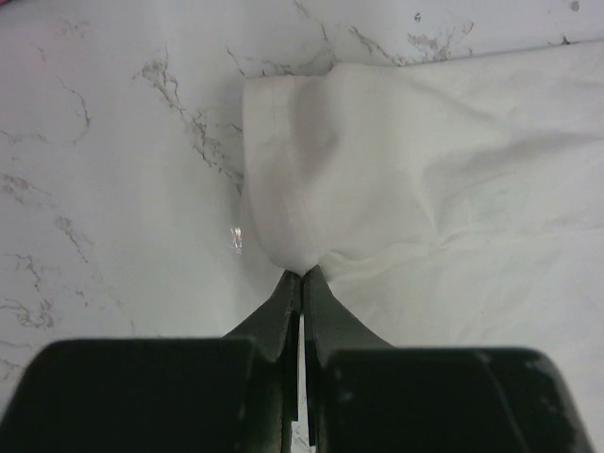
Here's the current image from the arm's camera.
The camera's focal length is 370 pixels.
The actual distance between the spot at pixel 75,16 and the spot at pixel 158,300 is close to 13.7 centimeters.
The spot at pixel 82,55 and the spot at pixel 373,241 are 16.1 centimeters apart.
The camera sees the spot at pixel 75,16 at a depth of 16.6 centimeters.
